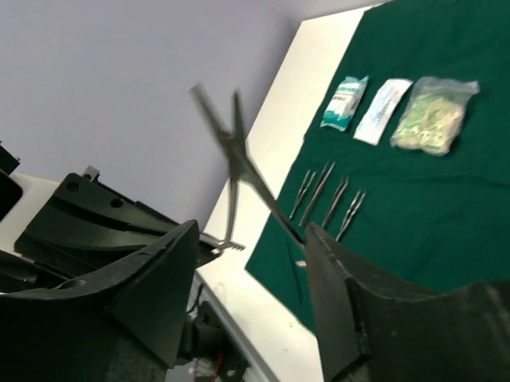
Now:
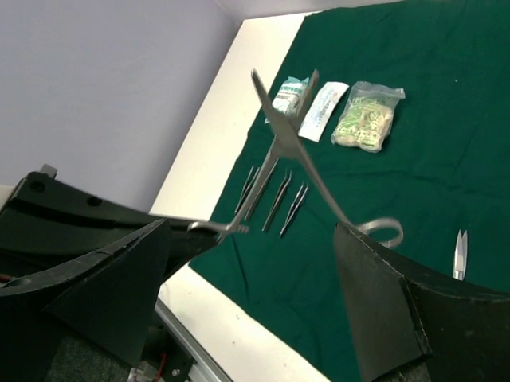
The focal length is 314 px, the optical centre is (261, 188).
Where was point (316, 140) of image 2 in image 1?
[375, 143]
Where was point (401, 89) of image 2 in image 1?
[474, 82]
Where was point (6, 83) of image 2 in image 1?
[89, 100]
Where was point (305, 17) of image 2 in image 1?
[364, 11]
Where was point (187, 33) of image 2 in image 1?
[245, 39]
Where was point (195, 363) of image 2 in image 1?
[249, 366]
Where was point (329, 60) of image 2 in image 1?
[390, 55]
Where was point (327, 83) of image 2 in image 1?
[387, 80]
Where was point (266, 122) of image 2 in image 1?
[322, 125]
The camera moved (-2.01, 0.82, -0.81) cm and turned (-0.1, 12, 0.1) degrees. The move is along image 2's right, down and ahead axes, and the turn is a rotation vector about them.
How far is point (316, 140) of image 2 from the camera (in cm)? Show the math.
Match in image 1: (375, 143)
Lens distortion: small
Without the rotation = (375, 143) rotated by (0.1, -12, -0.1) degrees = (305, 145)
Disparity in x = 305 - 316 = -11 px
Pixels from centre = 305 - 261 = 44 px
Depth = (focal length × move right - pixels from centre × move ahead) / disparity = (314 × (-2.01) - 44 × (-0.81)) / (-11) = (-631.14 - (-35.64)) / (-11) = -595.5 / (-11) = 54.1 cm
